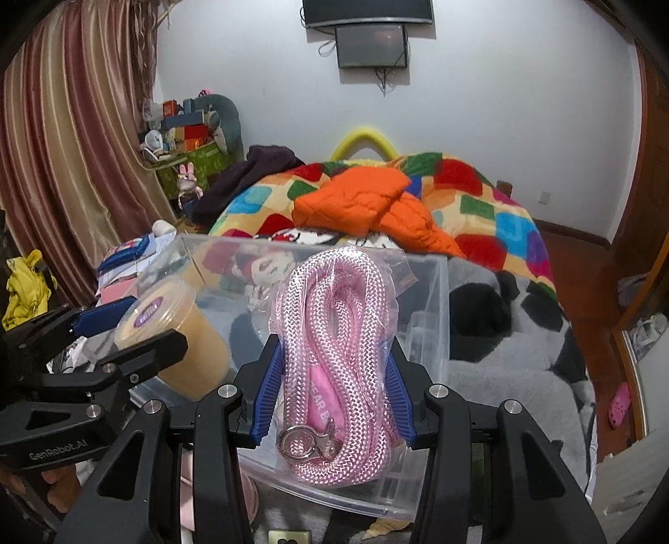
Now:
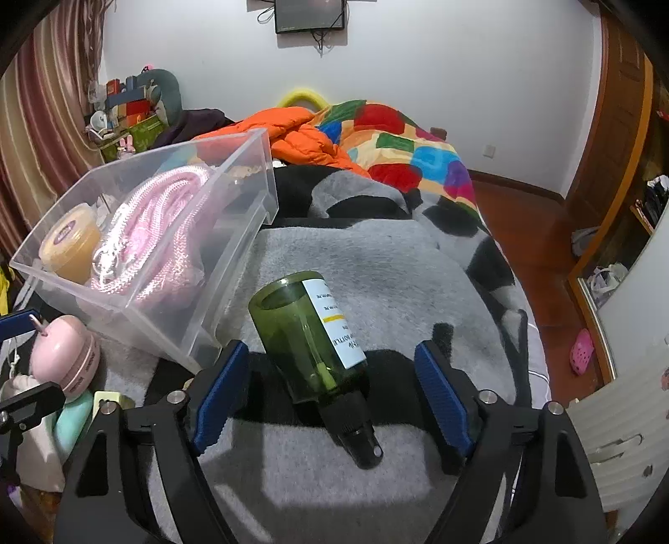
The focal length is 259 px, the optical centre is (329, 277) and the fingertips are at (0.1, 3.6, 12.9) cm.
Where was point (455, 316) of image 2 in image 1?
[565, 434]
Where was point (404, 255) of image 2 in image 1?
[543, 393]
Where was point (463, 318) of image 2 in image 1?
[569, 434]
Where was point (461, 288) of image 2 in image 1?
[572, 413]
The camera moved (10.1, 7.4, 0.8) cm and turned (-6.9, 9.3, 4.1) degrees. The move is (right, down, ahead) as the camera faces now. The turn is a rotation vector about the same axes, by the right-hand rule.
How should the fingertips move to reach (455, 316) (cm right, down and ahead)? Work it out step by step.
Same point in image 1: (565, 434)
Lens distortion: too large to triangulate
Estimated depth ≈ 14.5 cm
Right of the camera ≈ 7.8 cm
Down from the camera ≈ 2.4 cm
From the fingertips = (right, down, depth) - fingertips = (7.8, 2.4, 14.5) - (0.1, 3.6, 12.9) = (7.7, -1.2, 1.6) cm
If I closed now, would that point be between the fingertips? no
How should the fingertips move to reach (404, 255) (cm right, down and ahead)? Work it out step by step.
Same point in image 1: (543, 393)
Lens distortion: too large to triangulate
Estimated depth ≈ 16.2 cm
Right of the camera ≈ 4.9 cm
Down from the camera ≈ -1.4 cm
From the fingertips = (right, down, depth) - fingertips = (4.9, -1.4, 16.2) - (0.1, 3.6, 12.9) = (4.8, -5.0, 3.3) cm
If I closed now, would that point be between the fingertips? no
